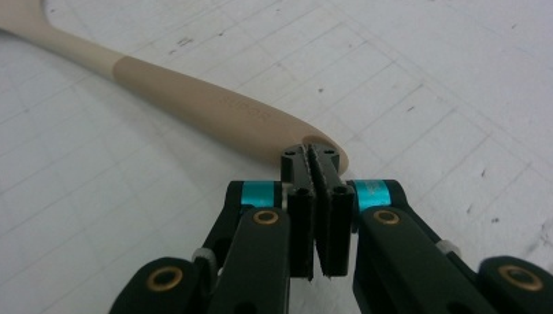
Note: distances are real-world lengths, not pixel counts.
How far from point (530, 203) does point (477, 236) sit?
0.029 meters

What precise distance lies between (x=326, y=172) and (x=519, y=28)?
0.166m

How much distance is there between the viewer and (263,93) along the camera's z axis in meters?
0.152

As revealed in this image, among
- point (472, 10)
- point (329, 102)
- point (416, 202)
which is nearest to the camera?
point (416, 202)

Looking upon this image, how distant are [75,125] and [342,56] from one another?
0.142 metres

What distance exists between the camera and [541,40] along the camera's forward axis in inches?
6.40

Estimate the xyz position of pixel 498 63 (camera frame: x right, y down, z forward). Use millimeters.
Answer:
(117, -49, 156)

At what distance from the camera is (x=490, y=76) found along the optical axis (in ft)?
0.501

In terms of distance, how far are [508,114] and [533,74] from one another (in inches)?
1.25

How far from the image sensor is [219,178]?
5.19 inches

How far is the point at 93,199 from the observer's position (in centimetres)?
12.9

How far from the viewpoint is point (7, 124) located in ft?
0.488

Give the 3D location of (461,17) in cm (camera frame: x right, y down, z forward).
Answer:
(10.8, -8.1, 17.2)

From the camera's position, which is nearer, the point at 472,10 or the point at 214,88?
the point at 214,88

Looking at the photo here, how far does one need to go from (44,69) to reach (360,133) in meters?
0.174

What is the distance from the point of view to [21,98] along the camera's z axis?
15.6cm

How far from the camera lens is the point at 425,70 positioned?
0.155 metres

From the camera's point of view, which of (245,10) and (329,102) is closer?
(329,102)

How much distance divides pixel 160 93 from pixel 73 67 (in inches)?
2.47

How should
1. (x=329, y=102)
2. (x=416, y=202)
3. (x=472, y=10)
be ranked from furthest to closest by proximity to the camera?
(x=472, y=10) → (x=329, y=102) → (x=416, y=202)

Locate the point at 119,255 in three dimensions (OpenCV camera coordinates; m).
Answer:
(-0.063, 0.040, 0.118)

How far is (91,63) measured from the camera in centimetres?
16.0

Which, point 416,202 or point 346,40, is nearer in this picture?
point 416,202
